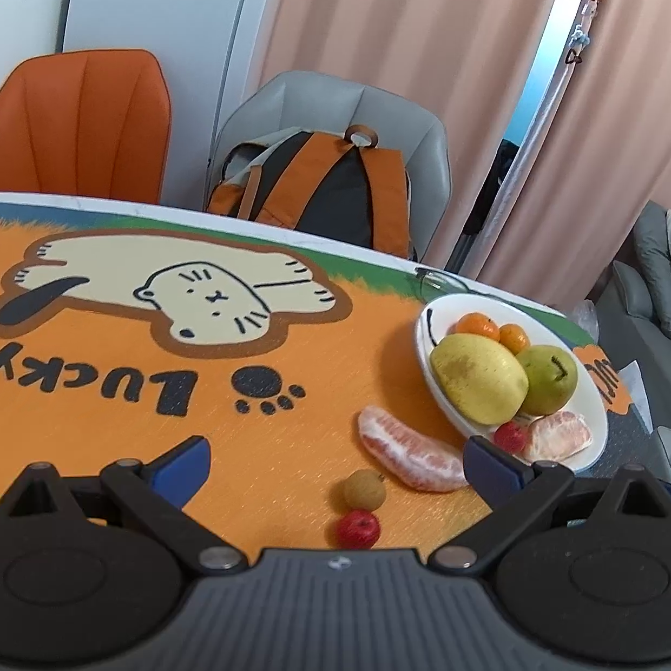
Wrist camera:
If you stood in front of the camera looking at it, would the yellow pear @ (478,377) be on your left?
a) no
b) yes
b
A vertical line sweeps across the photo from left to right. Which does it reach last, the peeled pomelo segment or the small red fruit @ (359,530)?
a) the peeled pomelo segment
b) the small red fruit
a
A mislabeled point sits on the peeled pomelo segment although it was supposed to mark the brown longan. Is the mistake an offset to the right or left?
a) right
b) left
a
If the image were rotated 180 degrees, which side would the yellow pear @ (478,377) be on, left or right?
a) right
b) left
b
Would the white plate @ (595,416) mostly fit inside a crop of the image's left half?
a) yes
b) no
b
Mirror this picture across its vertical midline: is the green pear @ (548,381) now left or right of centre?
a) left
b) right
a
